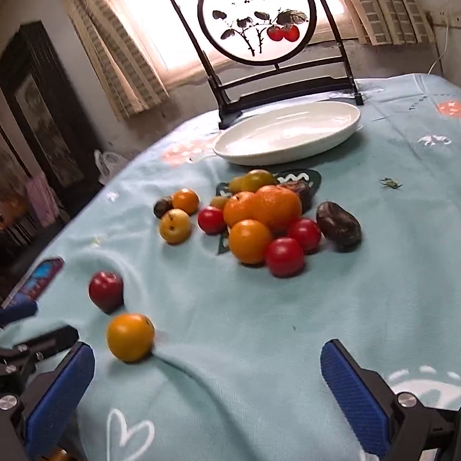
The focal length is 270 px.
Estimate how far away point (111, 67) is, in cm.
102.8
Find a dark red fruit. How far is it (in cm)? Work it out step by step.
Location: (282, 254)
Endpoints: (281, 237), (287, 276)
Apparent size = sqrt((287 - 281)^2 + (276 - 237)^2) = 39 px
True size ≈ 3.1 cm
Distance from the camera = focal length * true size / apparent size = 270 * 3.1 / 39 = 21.5 cm
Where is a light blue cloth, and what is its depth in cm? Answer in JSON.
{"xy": [228, 427], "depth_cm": 13.0}
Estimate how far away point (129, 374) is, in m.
0.195
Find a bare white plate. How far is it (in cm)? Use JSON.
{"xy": [300, 130], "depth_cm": 42.1}
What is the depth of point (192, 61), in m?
1.142
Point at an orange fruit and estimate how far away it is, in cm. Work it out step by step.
Location: (250, 237)
Endpoints: (239, 260), (258, 221)
Apparent size = sqrt((258 - 239)^2 + (260 - 221)^2) = 43 px
True size ≈ 3.6 cm
Distance from the camera = focal length * true size / apparent size = 270 * 3.6 / 43 = 22.6 cm
